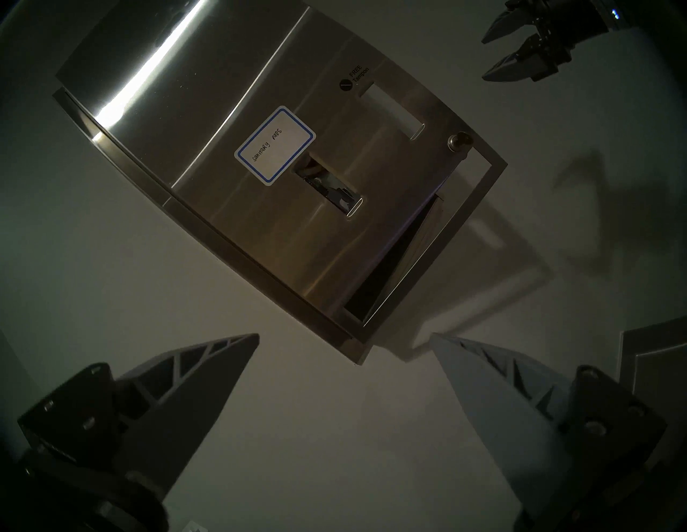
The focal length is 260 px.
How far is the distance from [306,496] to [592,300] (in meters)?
0.892

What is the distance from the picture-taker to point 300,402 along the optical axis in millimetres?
323

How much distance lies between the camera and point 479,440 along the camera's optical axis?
395 millimetres

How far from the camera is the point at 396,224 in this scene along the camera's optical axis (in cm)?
33.1

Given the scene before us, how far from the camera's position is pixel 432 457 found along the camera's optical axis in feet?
1.180

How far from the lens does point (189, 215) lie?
0.306 metres

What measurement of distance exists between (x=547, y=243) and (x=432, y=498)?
2.109 feet

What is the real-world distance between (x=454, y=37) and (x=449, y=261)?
51.2cm

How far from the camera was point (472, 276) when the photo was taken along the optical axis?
0.496m

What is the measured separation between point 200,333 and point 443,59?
0.712 meters

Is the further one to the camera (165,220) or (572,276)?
(572,276)

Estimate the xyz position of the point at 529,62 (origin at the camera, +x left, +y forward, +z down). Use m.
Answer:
(-0.191, 0.211, -0.210)

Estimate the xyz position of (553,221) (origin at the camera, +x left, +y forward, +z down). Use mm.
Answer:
(-543, 608, -118)

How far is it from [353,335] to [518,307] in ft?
1.332

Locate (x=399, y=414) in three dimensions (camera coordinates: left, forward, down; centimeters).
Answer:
(-8.3, 36.5, 21.5)

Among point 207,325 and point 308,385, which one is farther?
point 308,385

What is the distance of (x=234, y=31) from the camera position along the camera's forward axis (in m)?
0.292

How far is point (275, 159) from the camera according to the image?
12.19 inches

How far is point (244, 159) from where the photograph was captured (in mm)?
308

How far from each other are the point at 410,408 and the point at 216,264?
0.338 metres
